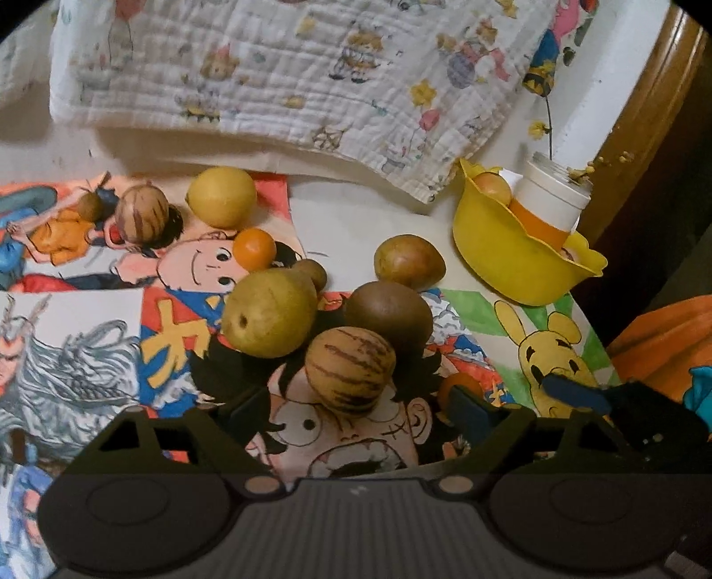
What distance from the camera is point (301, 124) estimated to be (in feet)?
0.880

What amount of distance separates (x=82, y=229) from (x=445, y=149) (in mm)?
379

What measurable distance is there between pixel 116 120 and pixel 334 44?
0.191 meters

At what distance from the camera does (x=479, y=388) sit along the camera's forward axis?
22.7 cm

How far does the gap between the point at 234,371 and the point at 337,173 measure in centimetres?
25.0

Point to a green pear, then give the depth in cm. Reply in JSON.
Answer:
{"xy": [266, 313], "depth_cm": 17.5}

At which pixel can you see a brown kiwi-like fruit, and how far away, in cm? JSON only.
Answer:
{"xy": [388, 316], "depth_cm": 20.8}

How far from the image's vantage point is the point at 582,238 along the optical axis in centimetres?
37.6

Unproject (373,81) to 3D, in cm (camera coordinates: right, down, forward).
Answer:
(1.3, -21.1, 25.4)

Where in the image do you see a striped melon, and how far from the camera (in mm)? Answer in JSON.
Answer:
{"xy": [350, 369], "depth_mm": 172}

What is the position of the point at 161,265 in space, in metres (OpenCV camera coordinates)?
(-0.155, -0.034, 0.223)

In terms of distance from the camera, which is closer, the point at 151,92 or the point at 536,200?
the point at 151,92

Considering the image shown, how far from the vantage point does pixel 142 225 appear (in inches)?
8.30

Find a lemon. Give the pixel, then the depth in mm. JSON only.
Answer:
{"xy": [221, 196], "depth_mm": 248}

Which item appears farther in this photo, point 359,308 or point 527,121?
point 527,121

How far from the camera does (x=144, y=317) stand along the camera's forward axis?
183 mm

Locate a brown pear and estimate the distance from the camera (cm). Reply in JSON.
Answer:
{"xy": [408, 262], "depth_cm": 27.6}

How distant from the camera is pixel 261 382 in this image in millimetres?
194

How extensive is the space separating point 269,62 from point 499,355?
13.26 inches

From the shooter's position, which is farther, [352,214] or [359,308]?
[352,214]

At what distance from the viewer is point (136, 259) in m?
0.217

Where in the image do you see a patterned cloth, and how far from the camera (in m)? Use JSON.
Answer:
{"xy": [289, 67], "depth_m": 0.223}

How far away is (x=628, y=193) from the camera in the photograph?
32.2 centimetres
